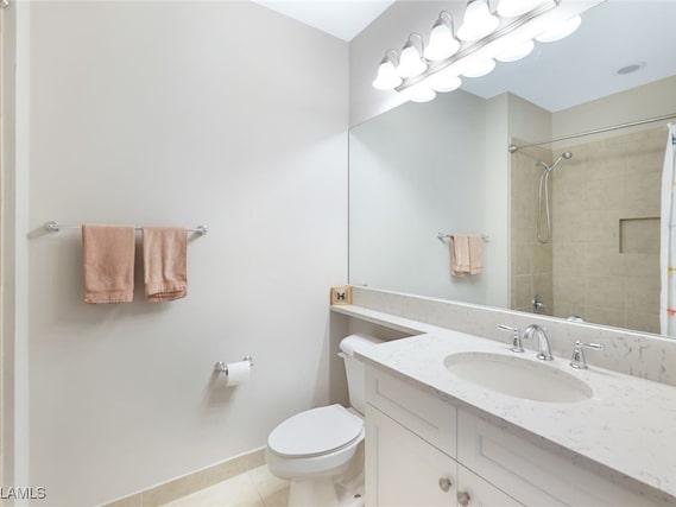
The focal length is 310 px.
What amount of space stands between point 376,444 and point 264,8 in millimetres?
2219

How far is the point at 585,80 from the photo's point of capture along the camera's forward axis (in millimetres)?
1062

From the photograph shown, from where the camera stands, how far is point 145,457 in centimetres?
144

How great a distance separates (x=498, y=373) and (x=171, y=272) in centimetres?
140

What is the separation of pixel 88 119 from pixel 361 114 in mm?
1409

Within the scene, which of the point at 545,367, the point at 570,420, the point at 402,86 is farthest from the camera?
the point at 402,86

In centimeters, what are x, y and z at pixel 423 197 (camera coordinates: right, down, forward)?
(51, -33, 181)

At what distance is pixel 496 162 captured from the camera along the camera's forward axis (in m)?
1.39

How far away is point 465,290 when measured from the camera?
4.89 ft

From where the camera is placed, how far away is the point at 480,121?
1470 millimetres

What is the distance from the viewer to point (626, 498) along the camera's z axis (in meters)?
0.51

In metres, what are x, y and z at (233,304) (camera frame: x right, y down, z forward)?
(-0.56, 0.27, 1.65)

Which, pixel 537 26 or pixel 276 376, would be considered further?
pixel 276 376

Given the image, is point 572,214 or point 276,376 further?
point 276,376

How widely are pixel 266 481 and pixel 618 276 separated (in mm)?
1813

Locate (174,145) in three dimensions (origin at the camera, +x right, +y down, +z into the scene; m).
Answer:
(-0.79, -0.52, 1.50)

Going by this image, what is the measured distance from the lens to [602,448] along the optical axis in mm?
557

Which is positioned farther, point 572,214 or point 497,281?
point 497,281

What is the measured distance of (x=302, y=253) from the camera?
6.14 ft

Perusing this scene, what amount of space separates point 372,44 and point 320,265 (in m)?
1.39

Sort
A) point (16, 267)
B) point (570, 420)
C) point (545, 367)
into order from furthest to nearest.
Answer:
point (16, 267) > point (545, 367) > point (570, 420)

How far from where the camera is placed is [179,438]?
4.96 feet

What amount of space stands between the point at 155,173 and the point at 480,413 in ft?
5.22
